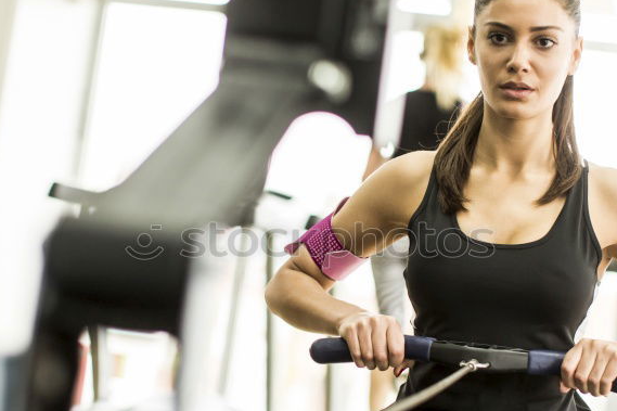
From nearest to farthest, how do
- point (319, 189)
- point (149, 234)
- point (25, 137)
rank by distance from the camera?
1. point (149, 234)
2. point (25, 137)
3. point (319, 189)

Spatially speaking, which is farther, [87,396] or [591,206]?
[87,396]

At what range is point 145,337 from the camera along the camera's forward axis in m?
0.78

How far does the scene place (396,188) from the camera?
1270mm

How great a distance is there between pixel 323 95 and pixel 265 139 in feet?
0.26

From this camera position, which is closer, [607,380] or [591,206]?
[607,380]

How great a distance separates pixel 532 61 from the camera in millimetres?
1145

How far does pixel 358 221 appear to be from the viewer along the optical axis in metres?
1.28

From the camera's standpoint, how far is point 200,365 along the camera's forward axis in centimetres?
91

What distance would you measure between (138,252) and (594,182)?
2.25 ft

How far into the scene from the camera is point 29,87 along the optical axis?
3583mm

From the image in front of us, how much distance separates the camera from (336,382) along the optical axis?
3.98 metres

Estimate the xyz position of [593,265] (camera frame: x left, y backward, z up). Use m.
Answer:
(-0.35, -1.17, -0.07)

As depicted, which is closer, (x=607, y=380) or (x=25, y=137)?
(x=607, y=380)

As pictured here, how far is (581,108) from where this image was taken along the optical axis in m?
4.57

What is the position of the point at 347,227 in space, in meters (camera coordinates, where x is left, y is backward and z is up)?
(-0.05, -1.28, -0.03)

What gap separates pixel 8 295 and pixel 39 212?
133mm

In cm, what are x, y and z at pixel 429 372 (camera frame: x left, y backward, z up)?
(-14, -114, -20)

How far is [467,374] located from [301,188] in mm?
3481

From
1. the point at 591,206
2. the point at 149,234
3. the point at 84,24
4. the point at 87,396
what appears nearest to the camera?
the point at 149,234

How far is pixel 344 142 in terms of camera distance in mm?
4382

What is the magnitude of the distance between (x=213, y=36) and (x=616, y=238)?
3.79 m

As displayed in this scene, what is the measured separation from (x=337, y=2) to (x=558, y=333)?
55 cm
